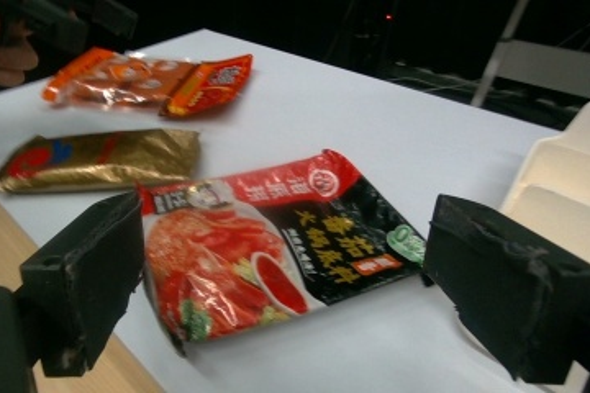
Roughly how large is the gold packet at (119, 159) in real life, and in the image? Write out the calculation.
True size ≈ 18.8 cm
Edges: (2, 167), (199, 154)
Apparent size = √((199 - 2)² + (167 - 154)²) = 197 px
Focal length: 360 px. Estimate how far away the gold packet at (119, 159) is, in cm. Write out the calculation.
Depth = focal length × true size / apparent size = 360 × 18.8 / 197 = 34.4 cm
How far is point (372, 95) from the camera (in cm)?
50.0
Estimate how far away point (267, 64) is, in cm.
58.7
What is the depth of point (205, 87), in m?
0.500
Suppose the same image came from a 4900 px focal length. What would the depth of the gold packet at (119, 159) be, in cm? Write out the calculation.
Depth = focal length × true size / apparent size = 4900 × 18.8 / 197 = 467.6 cm
